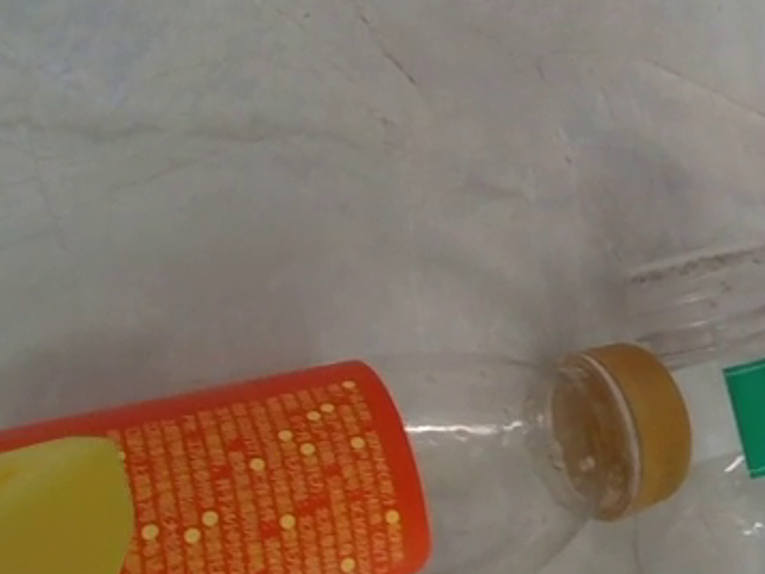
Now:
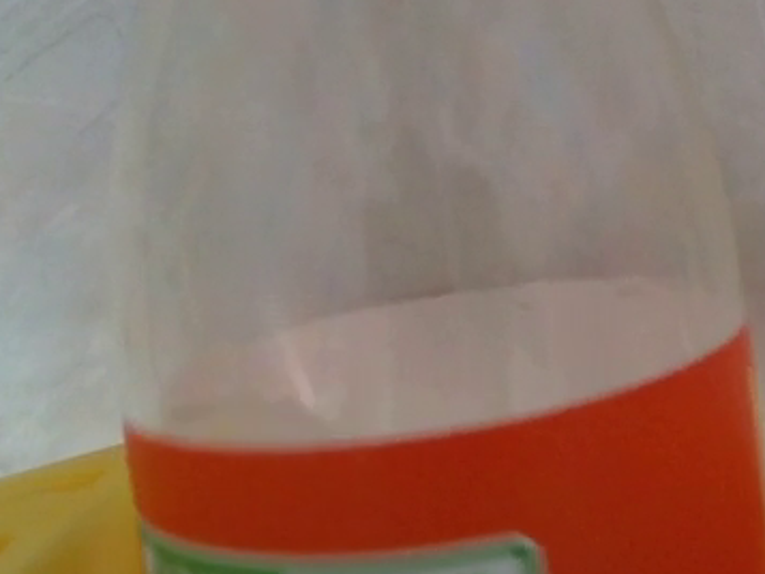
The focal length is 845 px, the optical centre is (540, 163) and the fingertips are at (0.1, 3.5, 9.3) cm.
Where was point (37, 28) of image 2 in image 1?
[9, 231]
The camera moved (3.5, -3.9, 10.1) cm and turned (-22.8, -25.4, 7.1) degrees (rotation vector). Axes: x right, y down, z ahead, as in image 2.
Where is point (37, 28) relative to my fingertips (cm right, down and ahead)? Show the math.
Match in image 1: (9, 231)
Lens distortion: small
Corrected for the turn = (9, 231) rotated by (22.8, 25.4, -7.1) degrees = (424, -66)
Shift in x = 424 − 37 = 387 px
Pixels from centre = 424 − 540 = -116 px
Depth = (focal length × move right − pixels from centre × move ahead) / shift = (845 × 3.5 − (-116) × 10.1) / 387 = (2957.5 − (-1171.6)) / 387 = 4129.1 / 387 = 10.7 cm
Right of the camera = (x − centre x) × depth / focal length = (37 − 540) × 10.7 / 845 = -6.4 cm
Down from the camera = (y − centre y) × depth / focal length = (28 − 163) × 10.7 / 845 = -1.7 cm
From the fingertips = (right, down, depth) − fingertips = (-6.4, -1.7, 10.7) − (0.1, 3.5, 9.3) = (-6.5, -5.2, 1.4) cm
Would the fingertips close on that exact spot? no
